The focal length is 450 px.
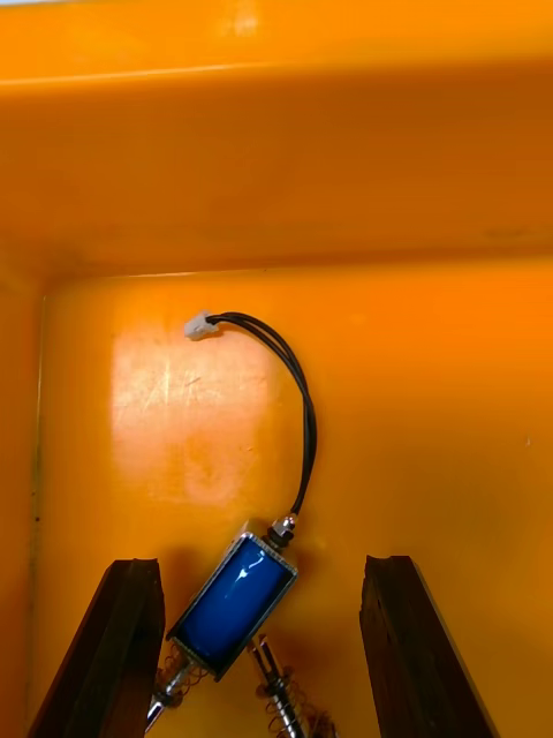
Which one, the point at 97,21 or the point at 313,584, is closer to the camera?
the point at 97,21

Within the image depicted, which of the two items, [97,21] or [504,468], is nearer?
[97,21]

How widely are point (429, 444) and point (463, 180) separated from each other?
6.4 cm

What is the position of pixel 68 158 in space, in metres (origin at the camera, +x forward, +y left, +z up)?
(0.080, 0.035, 0.035)

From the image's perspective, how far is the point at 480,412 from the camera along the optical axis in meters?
0.117

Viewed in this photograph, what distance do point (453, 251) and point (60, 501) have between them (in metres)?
0.124

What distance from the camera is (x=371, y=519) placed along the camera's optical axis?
114 millimetres

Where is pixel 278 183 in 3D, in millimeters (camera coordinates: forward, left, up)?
(90, -2, 35)

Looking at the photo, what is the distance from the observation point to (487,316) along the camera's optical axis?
0.397 ft

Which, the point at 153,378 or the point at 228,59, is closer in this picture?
the point at 228,59

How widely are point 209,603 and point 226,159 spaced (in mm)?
93

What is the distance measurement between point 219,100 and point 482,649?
130 millimetres

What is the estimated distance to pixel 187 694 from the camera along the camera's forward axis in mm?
109

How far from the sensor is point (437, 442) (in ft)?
0.382

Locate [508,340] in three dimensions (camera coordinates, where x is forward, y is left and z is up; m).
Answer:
(0.120, -0.065, 0.005)

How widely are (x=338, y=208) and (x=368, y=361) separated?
4.2 centimetres

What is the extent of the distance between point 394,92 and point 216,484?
0.094m

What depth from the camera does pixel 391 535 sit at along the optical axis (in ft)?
0.371

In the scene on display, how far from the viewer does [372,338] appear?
0.399 ft

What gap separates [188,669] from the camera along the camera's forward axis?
0.100 metres

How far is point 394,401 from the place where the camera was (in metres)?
0.119

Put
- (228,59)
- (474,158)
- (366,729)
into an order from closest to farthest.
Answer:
1. (228,59)
2. (474,158)
3. (366,729)

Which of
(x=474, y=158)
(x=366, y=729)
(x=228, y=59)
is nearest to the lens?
(x=228, y=59)
